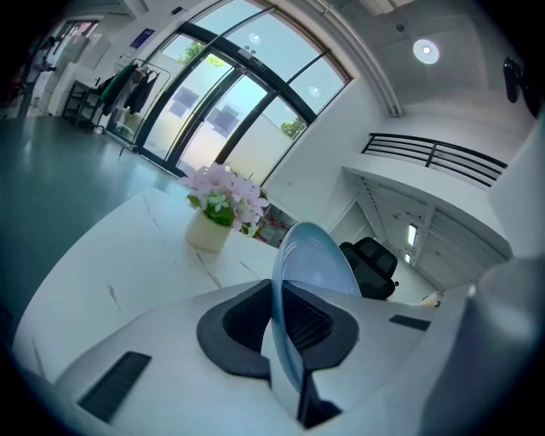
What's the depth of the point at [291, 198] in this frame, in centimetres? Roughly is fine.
266 cm.

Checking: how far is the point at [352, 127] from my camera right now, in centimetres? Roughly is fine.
228 cm.

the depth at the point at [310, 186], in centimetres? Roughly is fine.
265 cm.

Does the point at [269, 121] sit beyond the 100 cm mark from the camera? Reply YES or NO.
YES.

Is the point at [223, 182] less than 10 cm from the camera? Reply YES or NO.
NO.

